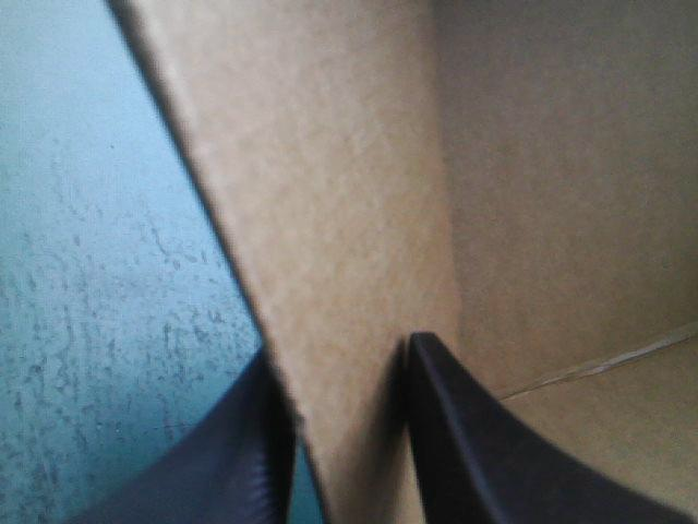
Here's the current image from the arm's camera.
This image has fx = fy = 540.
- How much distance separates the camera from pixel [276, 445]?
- 9.2 cm
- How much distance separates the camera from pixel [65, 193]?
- 36.4 cm
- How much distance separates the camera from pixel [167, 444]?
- 31.8 cm
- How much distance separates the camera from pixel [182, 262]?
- 37.6 cm
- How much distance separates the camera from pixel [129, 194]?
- 38.4 cm
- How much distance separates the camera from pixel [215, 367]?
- 35.1 cm
